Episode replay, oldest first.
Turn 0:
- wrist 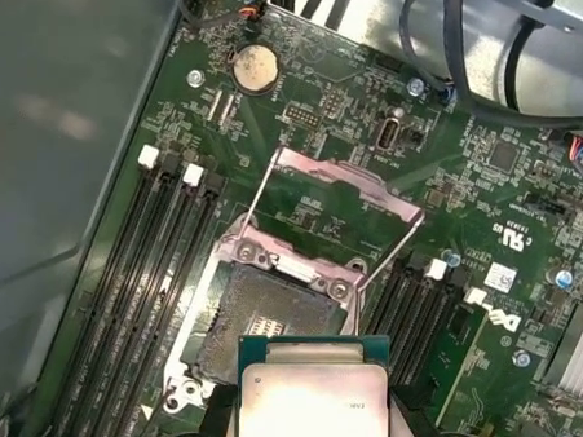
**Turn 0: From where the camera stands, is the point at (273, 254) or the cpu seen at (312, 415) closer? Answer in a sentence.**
Measured from the camera, the closer of the point at (273, 254) and the cpu seen at (312, 415) is the cpu seen at (312, 415).

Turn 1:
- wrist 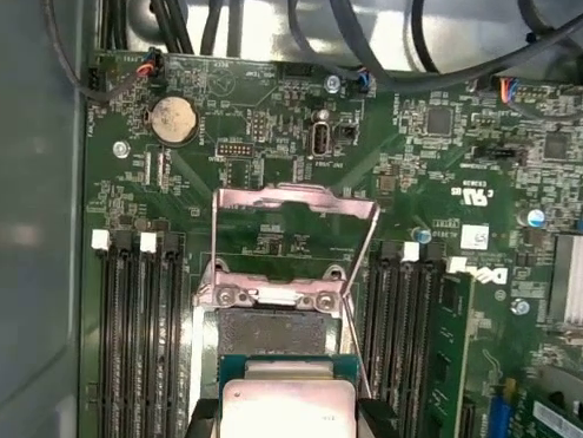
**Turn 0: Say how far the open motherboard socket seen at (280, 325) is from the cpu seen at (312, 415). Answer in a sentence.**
Measured in 3D, the distance from the open motherboard socket seen at (280, 325) to the cpu seen at (312, 415) is 9.4 cm.

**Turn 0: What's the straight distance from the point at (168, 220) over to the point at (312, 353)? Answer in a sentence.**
From the point at (168, 220) to the point at (312, 353) it is 11.0 cm.

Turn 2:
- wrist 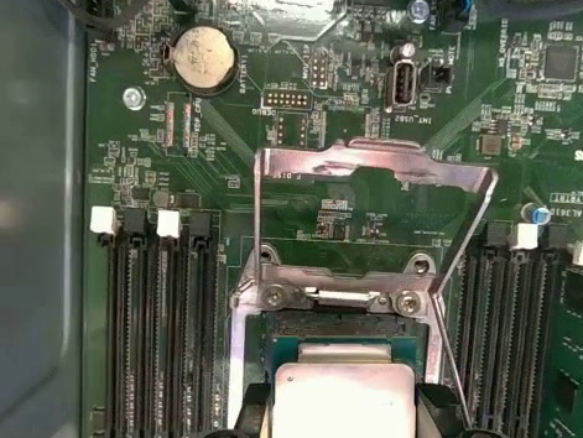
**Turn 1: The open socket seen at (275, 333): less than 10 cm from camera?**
No

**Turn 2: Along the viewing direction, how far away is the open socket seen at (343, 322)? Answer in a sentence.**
The depth of the open socket seen at (343, 322) is 16.3 cm.

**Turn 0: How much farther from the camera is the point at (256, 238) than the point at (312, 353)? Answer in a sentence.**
The distance from the camera to the point at (256, 238) exceeds that to the point at (312, 353) by 7.5 cm.

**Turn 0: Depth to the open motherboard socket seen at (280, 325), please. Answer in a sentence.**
The camera depth at the open motherboard socket seen at (280, 325) is 24.3 cm.

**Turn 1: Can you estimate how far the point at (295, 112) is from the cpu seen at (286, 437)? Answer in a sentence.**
The real-world distance between the cpu seen at (286, 437) and the point at (295, 112) is approximately 14.0 cm.

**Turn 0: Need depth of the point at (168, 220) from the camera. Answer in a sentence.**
Measured from the camera, the point at (168, 220) is 23.6 cm away.

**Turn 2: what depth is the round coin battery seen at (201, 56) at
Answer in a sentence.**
The camera depth at the round coin battery seen at (201, 56) is 16.2 cm.

